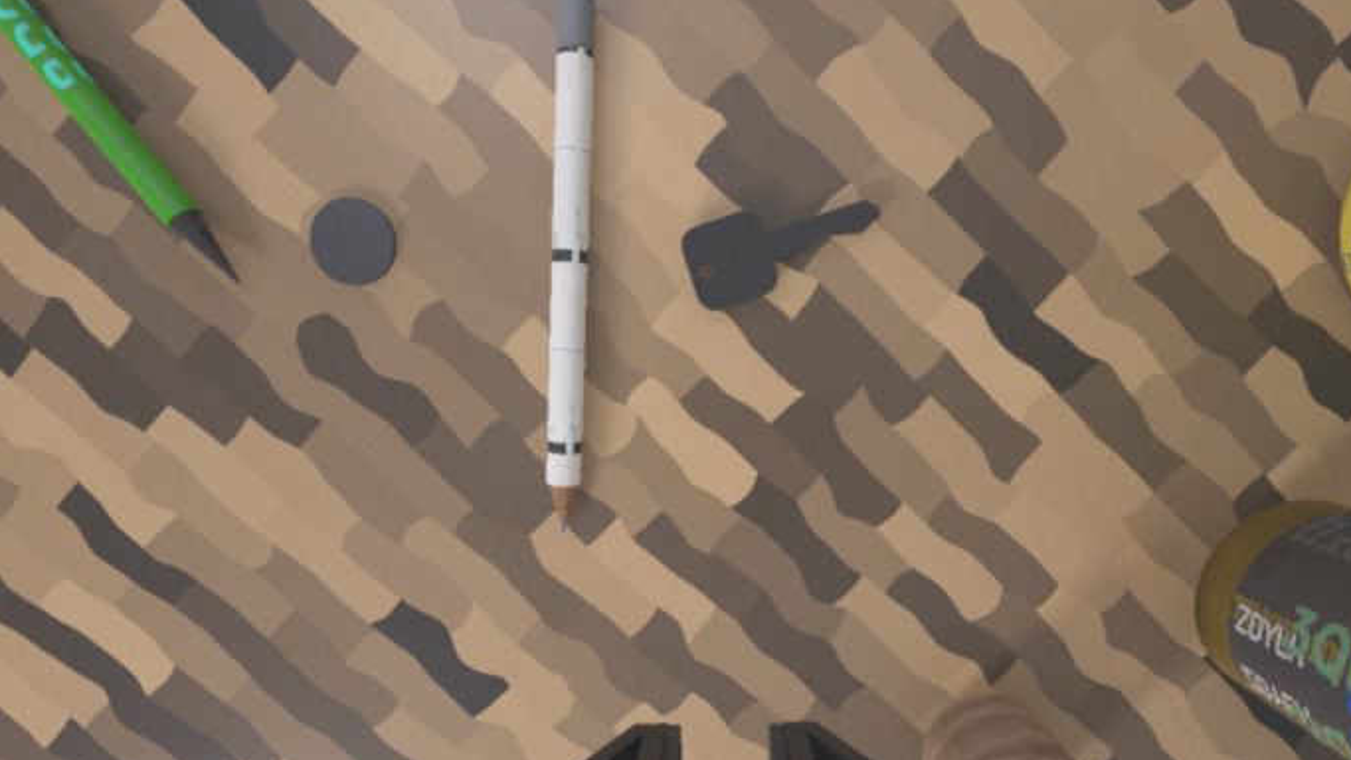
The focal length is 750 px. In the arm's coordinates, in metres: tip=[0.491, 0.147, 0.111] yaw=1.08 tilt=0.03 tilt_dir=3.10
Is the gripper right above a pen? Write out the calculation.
Pen: pixel (570, 244)
Where the gripper would land: (728, 546)
Error right in the picture ≈ -0.039 m
Error up in the picture ≈ 0.083 m
Picture right, in the arm's axes = (cos(yaw), sin(yaw)) = (cos(1.08), sin(1.08)) = (0.471, 0.882)
Picture up, in the arm's axes = (-sin(yaw), cos(yaw)) = (-0.882, 0.471)
Move = error right × picture right + error up × picture up = -0.039 × (0.471, 0.882) + 0.083 × (-0.882, 0.471) = (-0.092, 0.005) m
Goal = tip + move = (0.491, 0.147) + (-0.092, 0.005) = (0.399, 0.152) m
Distance to move = √((-0.092)² + 0.005²) = 0.092 m
Lined up (within 0.02 m)? 0.092 ≥ 0.02, so no
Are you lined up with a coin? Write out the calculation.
Coin: pixel (353, 242)
Where the gripper would land: (728, 546)
Error right in the picture ≈ -0.099 m
Error up in the picture ≈ 0.085 m
Picture right, in the arm's axes = (cos(yaw), sin(yaw)) = (cos(1.08), sin(1.08)) = (0.471, 0.882)
Picture up, in the arm's axes = (-sin(yaw), cos(yaw)) = (-0.882, 0.471)
Move = error right × picture right + error up × picture up = -0.099 × (0.471, 0.882) + 0.085 × (-0.882, 0.471) = (-0.122, -0.047) m
Goal = tip + move = (0.491, 0.147) + (-0.122, -0.047) = (0.369, 0.100) m
Distance to move = √((-0.122)² + (-0.047)²) = 0.131 m
Lined up (within 0.02 m)? 0.131 ≥ 0.02, so no
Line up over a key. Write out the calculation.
Key: pixel (758, 250)
Where the gripper would land: (728, 546)
Error right in the picture ≈ 0.009 m
Error up in the picture ≈ 0.082 m
Picture right, in the arm's axes = (cos(yaw), sin(yaw)) = (cos(1.08), sin(1.08)) = (0.471, 0.882)
Picture up, in the arm's axes = (-sin(yaw), cos(yaw)) = (-0.882, 0.471)
Move = error right × picture right + error up × picture up = 0.009 × (0.471, 0.882) + 0.082 × (-0.882, 0.471) = (-0.068, 0.047) m
Goal = tip + move = (0.491, 0.147) + (-0.068, 0.047) = (0.423, 0.194) m
Distance to move = √((-0.068)² + 0.047²) = 0.083 m
Lined up to begin with (within 0.02 m)? 0.083 ≥ 0.02, so no
